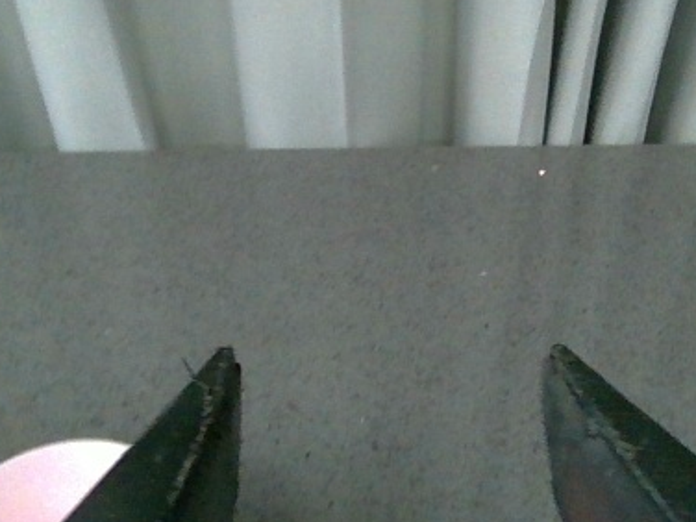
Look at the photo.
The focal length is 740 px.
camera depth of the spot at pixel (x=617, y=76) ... 58 centimetres.
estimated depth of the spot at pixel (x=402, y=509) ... 37 centimetres.
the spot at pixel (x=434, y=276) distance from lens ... 50 centimetres.
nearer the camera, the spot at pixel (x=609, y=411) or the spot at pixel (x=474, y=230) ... The spot at pixel (x=609, y=411).
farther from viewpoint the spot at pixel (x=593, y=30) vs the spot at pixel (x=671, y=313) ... The spot at pixel (x=593, y=30).
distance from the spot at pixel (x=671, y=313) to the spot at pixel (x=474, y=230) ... 14 centimetres.
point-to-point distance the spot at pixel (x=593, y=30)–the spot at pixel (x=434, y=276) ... 23 centimetres.
